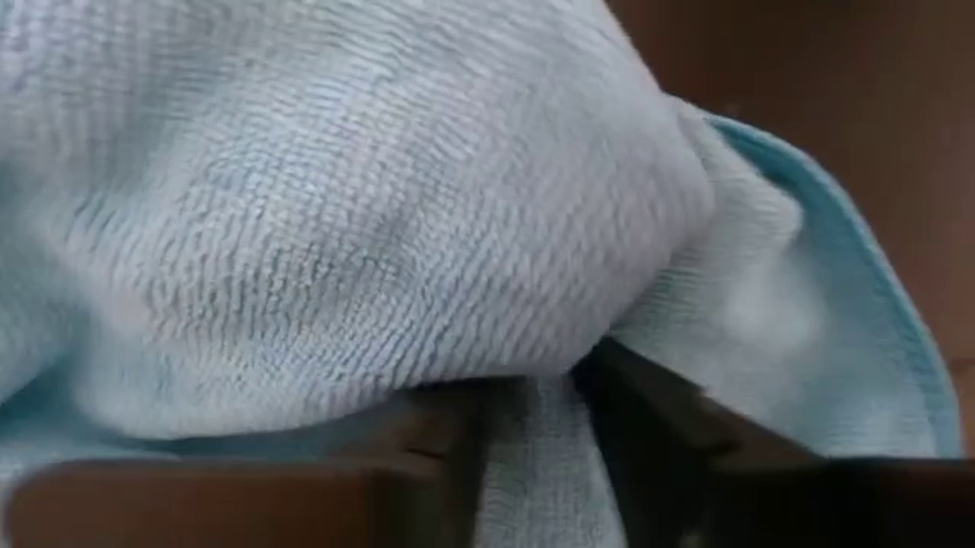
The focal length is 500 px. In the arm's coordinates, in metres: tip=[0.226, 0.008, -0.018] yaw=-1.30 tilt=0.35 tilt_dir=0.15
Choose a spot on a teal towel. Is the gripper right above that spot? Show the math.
Teal towel: at (524, 455)
Going straight down, the gripper lands at: (537, 365)
Error right in the image ≈ -0.004 m
Error up in the image ≈ -0.018 m
Image right, in the arm's axes = (cos(yaw), sin(yaw)) = (cos(-1.30), sin(-1.30)) = (0.267, -0.964)
Image up, in the arm's axes = (-sin(yaw), cos(yaw)) = (0.964, 0.267)
Move = error right × image right + error up × image up = -0.004 × (0.267, -0.964) + (-0.018) × (0.964, 0.267) = (-0.018, -0.001) m
New position = tip + move = (0.226, 0.008) + (-0.018, -0.001) = (0.208, 0.007) m
Length of the move = √((-0.018)² + (-0.001)²) = 0.018 m
Lined up (within 0.02 m)? 0.018 < 0.02, so yes
